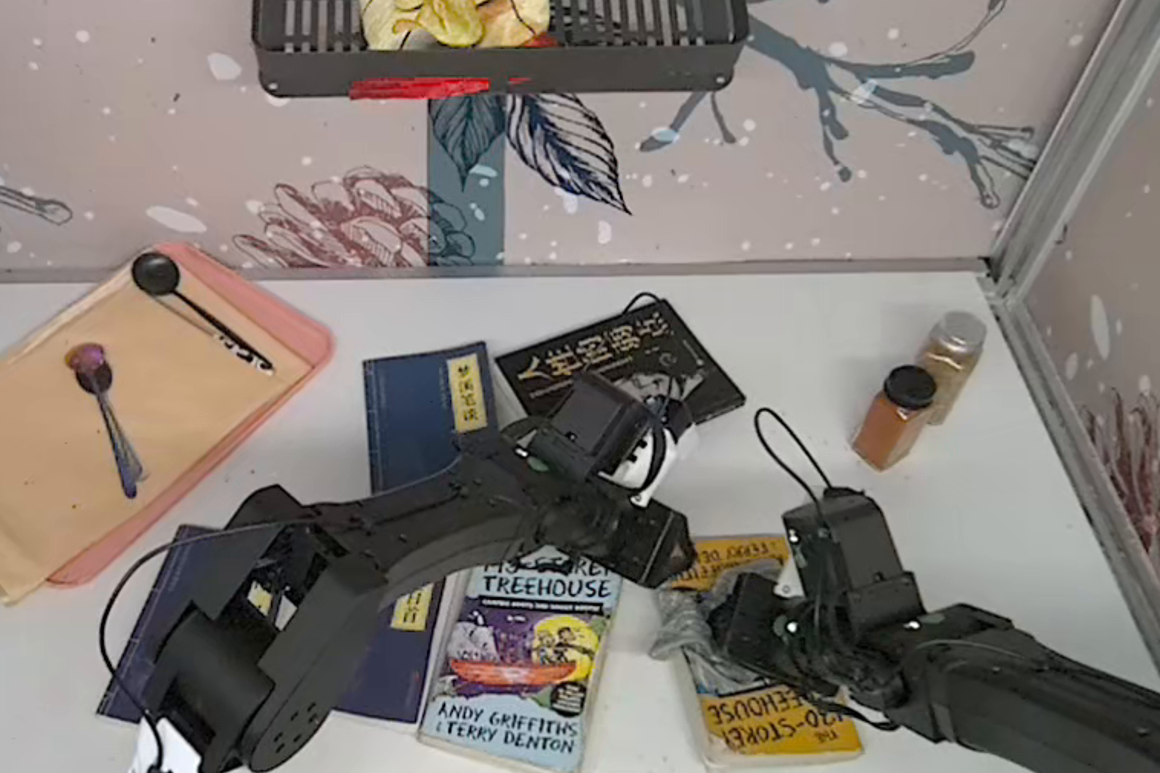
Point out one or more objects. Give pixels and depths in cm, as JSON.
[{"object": "iridescent purple spoon", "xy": [92, 368], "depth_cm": 113.6}, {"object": "black spoon", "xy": [156, 274], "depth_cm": 121.4}, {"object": "tan spice jar", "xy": [949, 349], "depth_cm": 103.0}, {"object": "brown spice jar", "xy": [891, 423], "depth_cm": 101.7}]
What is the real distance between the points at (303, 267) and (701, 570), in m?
0.56
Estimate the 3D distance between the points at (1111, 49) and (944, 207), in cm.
23.9
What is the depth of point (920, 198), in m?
1.24
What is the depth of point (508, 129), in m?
1.17
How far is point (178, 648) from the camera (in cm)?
59.7
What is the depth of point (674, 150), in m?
1.18
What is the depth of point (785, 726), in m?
0.88
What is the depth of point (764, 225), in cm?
123.8
